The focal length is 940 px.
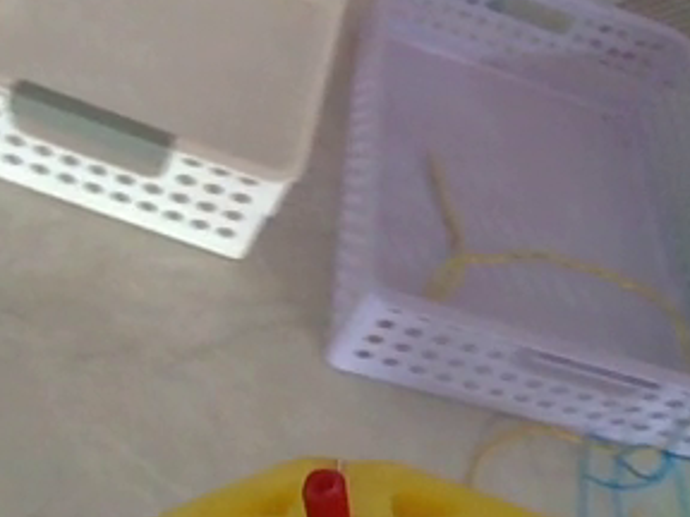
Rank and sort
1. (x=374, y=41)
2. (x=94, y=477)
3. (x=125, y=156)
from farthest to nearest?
(x=374, y=41) > (x=125, y=156) > (x=94, y=477)

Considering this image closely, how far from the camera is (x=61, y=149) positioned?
0.466 metres

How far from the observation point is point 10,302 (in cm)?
46.1

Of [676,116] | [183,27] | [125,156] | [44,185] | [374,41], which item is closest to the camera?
[125,156]

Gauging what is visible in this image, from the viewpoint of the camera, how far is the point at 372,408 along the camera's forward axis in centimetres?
50.0

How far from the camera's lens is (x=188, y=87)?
0.590 m

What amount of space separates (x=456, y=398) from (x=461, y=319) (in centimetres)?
8.3

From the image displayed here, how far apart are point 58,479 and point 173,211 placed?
0.147 meters

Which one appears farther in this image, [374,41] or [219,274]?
[374,41]

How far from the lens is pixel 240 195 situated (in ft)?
1.558

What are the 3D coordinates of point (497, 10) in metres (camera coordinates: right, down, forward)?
(0.114, -0.187, 0.694)

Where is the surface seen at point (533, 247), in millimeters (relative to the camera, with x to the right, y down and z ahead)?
(122, -8, 616)

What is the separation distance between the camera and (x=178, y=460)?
444 mm

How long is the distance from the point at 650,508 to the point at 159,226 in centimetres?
30.6

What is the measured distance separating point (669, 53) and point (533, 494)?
370 millimetres

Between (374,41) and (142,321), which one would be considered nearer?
(142,321)

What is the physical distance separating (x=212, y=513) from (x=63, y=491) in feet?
1.189

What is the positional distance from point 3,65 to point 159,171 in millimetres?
156

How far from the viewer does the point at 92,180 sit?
0.485m

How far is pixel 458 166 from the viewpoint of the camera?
640 mm

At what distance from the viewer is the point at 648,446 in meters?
0.542

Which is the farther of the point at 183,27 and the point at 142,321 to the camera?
the point at 183,27

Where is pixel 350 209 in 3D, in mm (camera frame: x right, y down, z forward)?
(3, -28, 525)
